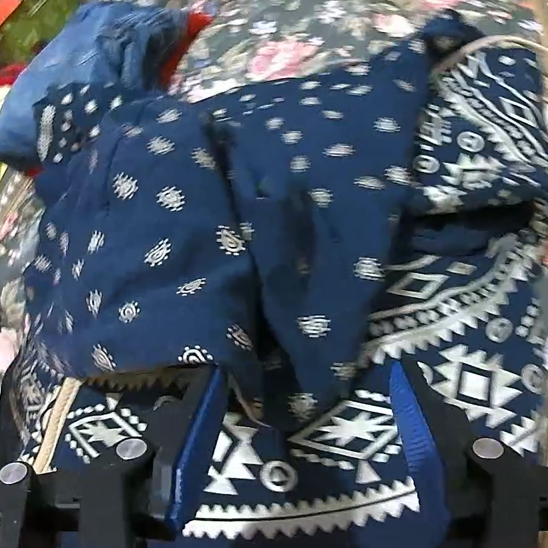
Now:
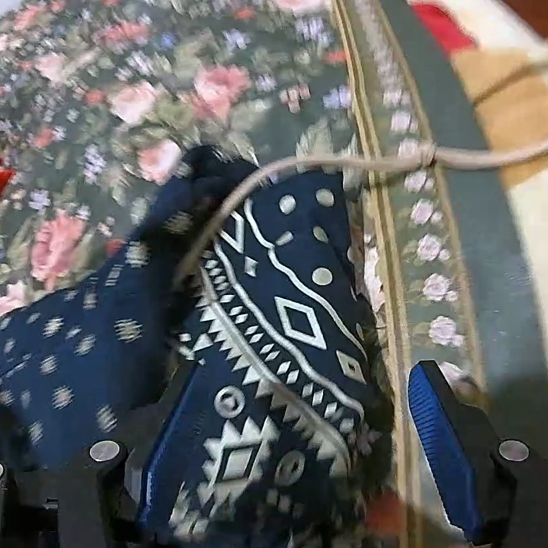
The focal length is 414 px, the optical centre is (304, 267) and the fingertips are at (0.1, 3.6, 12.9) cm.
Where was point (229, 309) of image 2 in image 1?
[468, 99]
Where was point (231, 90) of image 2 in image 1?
[447, 0]
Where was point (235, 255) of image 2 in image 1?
[468, 78]
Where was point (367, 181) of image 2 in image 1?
out of view
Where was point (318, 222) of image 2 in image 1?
[528, 72]
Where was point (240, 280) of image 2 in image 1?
[474, 87]
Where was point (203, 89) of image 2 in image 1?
out of view
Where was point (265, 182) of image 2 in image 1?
[492, 44]
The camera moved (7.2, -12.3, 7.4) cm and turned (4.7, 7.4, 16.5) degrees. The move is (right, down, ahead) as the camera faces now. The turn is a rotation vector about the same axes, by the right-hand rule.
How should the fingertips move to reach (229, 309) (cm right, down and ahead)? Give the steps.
In image 1: (468, 99)
Lens distortion: too large to triangulate
Depth by eye ~ 17.2 cm
Right of the camera = (x - centre x) * depth / focal length = (229 - 304) * 17.2 / 414 = -3.1 cm
Down from the camera = (y - centre y) * depth / focal length = (309 - 267) * 17.2 / 414 = 1.7 cm
From the fingertips = (right, down, depth) - fingertips = (-3.1, 1.7, 17.2) - (0.1, 3.6, 12.9) = (-3.2, -1.9, 4.3) cm
Is that point where the fingertips would close? no
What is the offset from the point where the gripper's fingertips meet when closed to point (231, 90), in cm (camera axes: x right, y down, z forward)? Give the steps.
In image 1: (447, 0)
Lens distortion: too large to triangulate
Depth by eye ~ 26.8 cm
Right of the camera ~ -5.1 cm
Down from the camera ~ -12.5 cm
From the fingertips = (right, down, depth) - fingertips = (-5.1, -12.5, 26.8) - (0.1, 3.6, 12.9) = (-5.2, -16.1, 13.9) cm
Is that point where the fingertips would close? no
